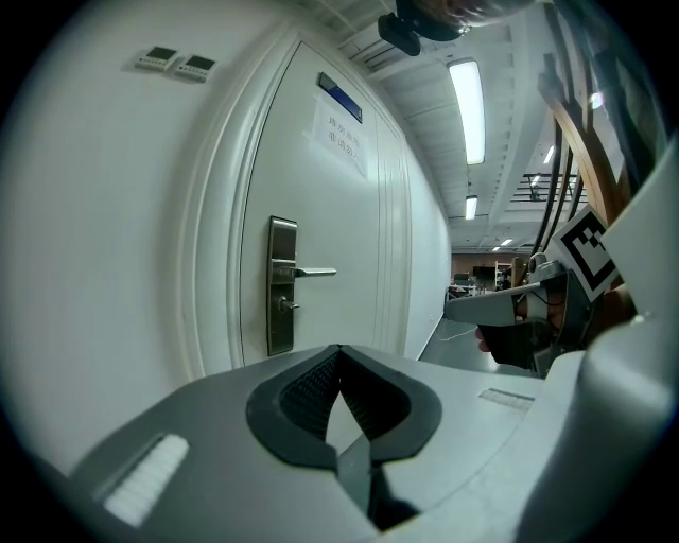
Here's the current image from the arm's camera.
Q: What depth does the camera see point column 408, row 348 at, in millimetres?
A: 1175 mm.
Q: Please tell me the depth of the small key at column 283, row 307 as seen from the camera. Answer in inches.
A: 14.1 in.
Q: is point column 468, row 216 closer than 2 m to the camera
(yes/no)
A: No.
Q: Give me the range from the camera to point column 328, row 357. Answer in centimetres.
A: 9.0 cm.
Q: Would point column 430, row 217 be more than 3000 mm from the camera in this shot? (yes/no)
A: No.
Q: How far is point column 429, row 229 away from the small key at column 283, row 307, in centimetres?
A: 171.7 cm.
